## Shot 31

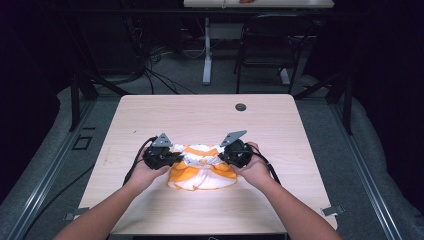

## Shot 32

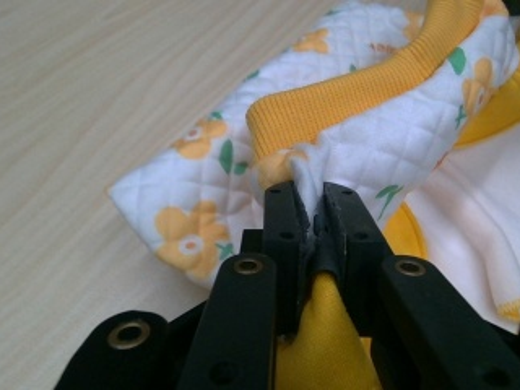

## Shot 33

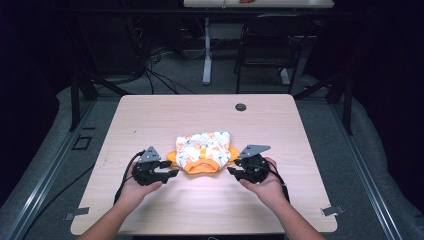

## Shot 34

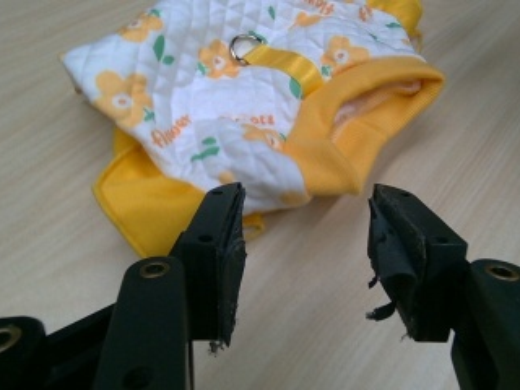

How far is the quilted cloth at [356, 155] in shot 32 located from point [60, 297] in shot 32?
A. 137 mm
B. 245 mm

A

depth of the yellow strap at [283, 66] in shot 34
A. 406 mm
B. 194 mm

B

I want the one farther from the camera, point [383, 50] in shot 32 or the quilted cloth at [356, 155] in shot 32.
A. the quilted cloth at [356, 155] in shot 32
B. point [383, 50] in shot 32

B

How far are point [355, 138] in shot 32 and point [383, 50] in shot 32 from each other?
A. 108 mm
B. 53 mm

A

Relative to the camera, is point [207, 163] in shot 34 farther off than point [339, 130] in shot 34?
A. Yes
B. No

B

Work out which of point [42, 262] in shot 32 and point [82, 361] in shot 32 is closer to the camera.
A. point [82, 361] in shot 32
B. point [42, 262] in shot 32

A

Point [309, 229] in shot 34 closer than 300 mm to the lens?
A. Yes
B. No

A

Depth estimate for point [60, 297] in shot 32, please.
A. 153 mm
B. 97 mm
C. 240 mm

A

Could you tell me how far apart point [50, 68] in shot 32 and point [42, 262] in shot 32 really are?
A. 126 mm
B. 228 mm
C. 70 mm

A

